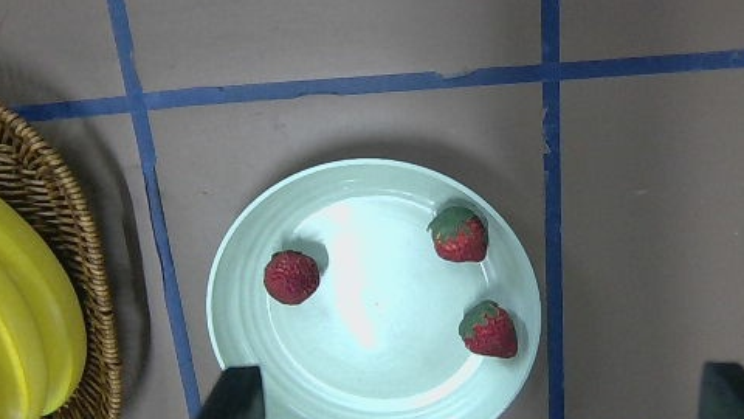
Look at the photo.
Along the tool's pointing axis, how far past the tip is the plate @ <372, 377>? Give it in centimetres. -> 27.6
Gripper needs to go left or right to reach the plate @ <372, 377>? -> left
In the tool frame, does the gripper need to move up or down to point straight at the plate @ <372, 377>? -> down
